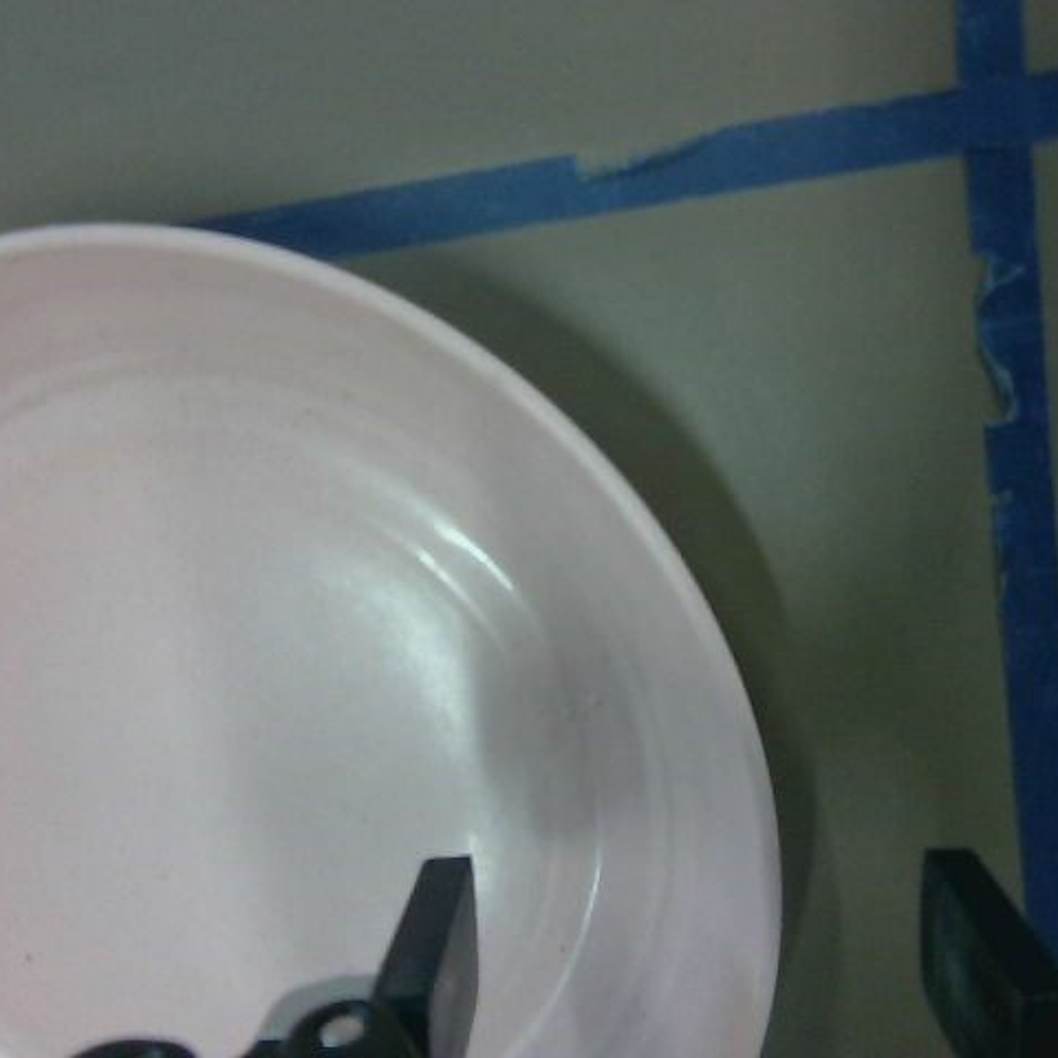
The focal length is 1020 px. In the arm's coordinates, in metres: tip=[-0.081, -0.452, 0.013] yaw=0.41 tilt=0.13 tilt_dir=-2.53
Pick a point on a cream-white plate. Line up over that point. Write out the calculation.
Cream-white plate: pixel (289, 611)
Spot straight below the gripper: (701, 851)
Error right in the image ≈ -0.072 m
Error up in the image ≈ 0.042 m
Image right, in the arm's axes = (cos(yaw), sin(yaw)) = (cos(0.41), sin(0.41)) = (0.917, 0.399)
Image up, in the arm's axes = (-sin(yaw), cos(yaw)) = (-0.399, 0.917)
Move = error right × image right + error up × image up = -0.072 × (0.917, 0.399) + 0.042 × (-0.399, 0.917) = (-0.083, 0.010) m
New position = tip + move = (-0.081, -0.452) + (-0.083, 0.010) = (-0.164, -0.442) m
Distance to move = √((-0.083)² + 0.010²) = 0.084 m
Lined up already (within 0.02 m)? 0.084 ≥ 0.02, so no
